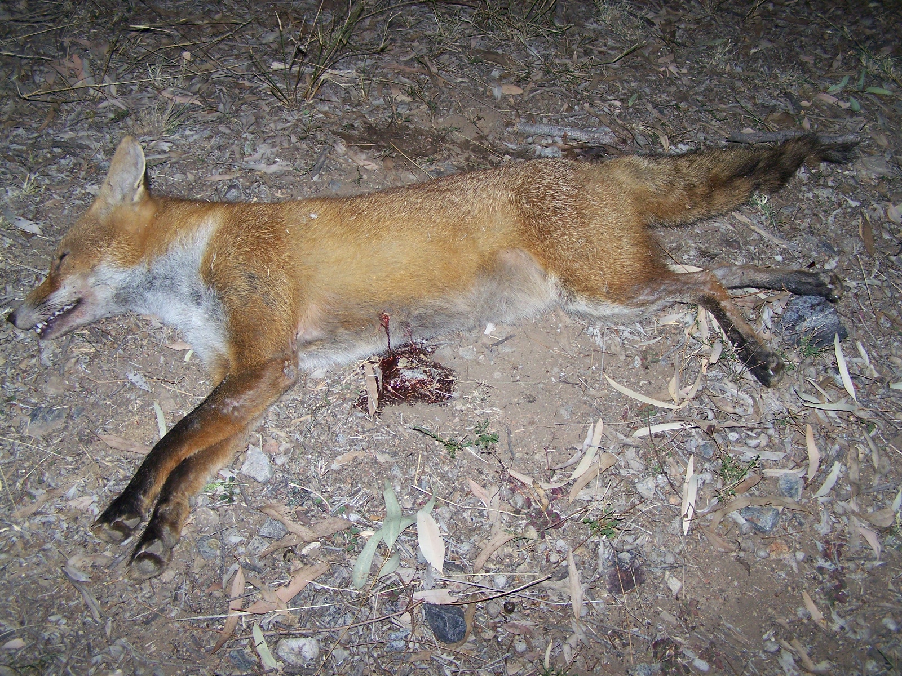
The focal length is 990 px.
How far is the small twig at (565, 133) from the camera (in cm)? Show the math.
Endpoints: (514, 128), (615, 135)
Actual size: about 13.8 cm
Size in the image = sqrt((615 - 514)^2 + (135 - 128)^2) = 101 px
Depth = focal length * actual size / size in the image = 990 * 13.8 / 101 = 135.3 cm
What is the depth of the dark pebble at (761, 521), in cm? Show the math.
Endpoints: (739, 513), (779, 513)
Actual size: about 4.0 cm
Size in the image = 779 - 739 = 40 px
Depth = focal length * actual size / size in the image = 990 * 4.0 / 40 = 99.0 cm
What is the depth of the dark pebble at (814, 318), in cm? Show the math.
Endpoints: (782, 327), (845, 327)
Actual size: about 7.2 cm
Size in the image = 845 - 782 = 63 px
Depth = focal length * actual size / size in the image = 990 * 7.2 / 63 = 113.1 cm
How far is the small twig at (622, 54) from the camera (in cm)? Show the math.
Endpoints: (593, 66), (645, 41)
Actual size: about 9.0 cm
Size in the image = sqrt((645 - 593)^2 + (66 - 41)^2) = 58 px
Depth = focal length * actual size / size in the image = 990 * 9.0 / 58 = 153.6 cm
